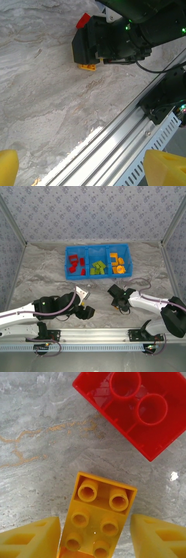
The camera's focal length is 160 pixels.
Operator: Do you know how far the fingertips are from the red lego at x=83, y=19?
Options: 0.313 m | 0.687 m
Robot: 0.313 m
